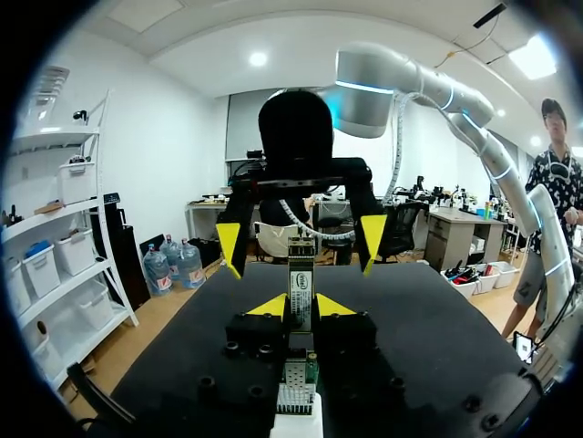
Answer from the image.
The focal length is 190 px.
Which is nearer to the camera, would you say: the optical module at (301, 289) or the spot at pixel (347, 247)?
the optical module at (301, 289)
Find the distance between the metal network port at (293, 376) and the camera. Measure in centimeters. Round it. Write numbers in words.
eleven centimetres
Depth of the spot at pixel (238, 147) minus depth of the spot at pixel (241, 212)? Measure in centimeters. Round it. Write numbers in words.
two hundred ninety-one centimetres
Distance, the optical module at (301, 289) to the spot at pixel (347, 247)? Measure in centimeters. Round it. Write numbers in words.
one hundred ninety-seven centimetres
